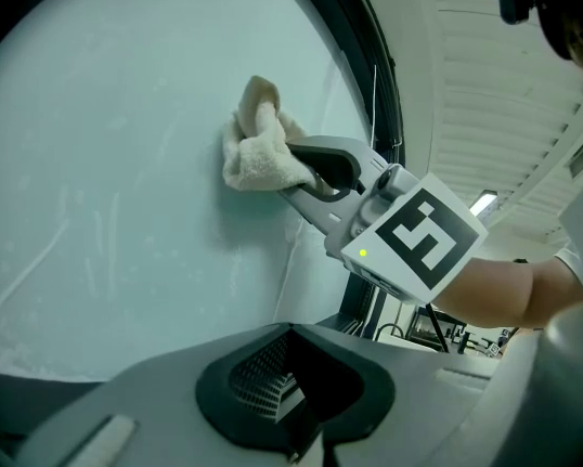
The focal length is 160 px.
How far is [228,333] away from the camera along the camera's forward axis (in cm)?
17.7

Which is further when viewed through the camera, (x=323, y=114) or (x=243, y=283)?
(x=323, y=114)

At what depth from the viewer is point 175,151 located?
11.5cm

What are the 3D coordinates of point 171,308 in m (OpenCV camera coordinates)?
(-0.113, 0.069, 0.124)

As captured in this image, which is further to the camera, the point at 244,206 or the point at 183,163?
the point at 244,206

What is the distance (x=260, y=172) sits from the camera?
0.114 m

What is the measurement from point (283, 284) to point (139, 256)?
0.653 feet

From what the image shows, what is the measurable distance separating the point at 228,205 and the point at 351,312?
1.807 feet

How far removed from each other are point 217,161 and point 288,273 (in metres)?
0.192

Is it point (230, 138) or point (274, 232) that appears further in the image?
point (274, 232)

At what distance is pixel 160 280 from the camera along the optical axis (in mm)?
117

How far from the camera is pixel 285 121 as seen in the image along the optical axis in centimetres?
15.8

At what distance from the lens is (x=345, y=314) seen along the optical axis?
0.522m

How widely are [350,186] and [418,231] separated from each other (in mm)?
89

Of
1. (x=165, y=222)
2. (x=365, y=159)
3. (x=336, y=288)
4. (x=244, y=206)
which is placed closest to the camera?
(x=165, y=222)

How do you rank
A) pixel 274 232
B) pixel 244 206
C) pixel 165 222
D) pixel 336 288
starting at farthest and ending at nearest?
pixel 336 288 → pixel 274 232 → pixel 244 206 → pixel 165 222

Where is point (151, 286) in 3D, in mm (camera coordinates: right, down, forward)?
(-121, 44, 110)

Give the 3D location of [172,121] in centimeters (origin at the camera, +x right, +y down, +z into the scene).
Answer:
(-10.0, -9.7, 10.7)

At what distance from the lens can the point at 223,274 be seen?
0.168 meters

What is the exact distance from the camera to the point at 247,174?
0.112 metres

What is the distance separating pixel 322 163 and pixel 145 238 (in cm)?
18.2

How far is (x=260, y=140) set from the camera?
10.5 centimetres

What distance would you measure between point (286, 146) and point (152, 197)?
136mm
